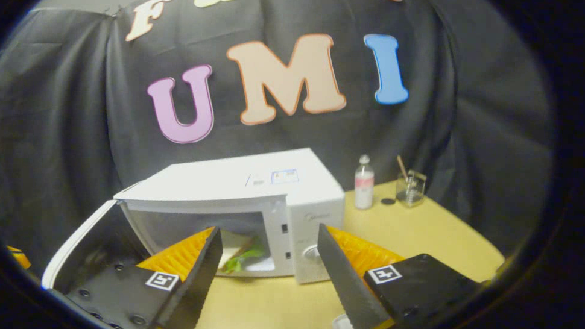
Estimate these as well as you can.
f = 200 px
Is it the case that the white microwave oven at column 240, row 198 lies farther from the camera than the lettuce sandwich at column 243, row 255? no
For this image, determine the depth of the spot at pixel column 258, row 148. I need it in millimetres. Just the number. 648
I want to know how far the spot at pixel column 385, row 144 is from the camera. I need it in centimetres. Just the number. 67.7
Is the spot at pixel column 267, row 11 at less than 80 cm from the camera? yes
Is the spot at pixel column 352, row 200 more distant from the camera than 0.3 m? yes
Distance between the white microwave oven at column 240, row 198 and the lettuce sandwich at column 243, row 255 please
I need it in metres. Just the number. 0.215
